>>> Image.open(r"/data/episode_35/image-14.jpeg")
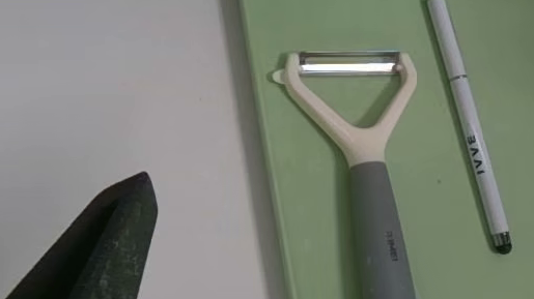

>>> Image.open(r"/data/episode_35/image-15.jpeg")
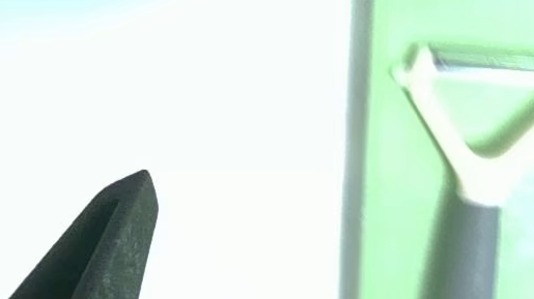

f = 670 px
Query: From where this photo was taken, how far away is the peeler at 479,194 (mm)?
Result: 256 millimeters
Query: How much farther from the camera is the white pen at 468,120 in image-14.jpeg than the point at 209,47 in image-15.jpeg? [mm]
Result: 65 millimeters
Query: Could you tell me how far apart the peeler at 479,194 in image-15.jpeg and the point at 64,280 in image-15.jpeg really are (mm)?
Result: 196 millimeters
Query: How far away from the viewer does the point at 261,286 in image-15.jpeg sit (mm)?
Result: 282 millimeters
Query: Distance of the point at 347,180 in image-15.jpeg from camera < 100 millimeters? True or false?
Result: False
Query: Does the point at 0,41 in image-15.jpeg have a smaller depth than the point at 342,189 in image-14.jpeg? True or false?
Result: True
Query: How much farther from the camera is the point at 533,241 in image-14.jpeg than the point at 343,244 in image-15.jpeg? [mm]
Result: 51 millimeters
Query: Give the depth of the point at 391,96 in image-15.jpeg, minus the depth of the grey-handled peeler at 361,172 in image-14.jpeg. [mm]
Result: -40 millimeters
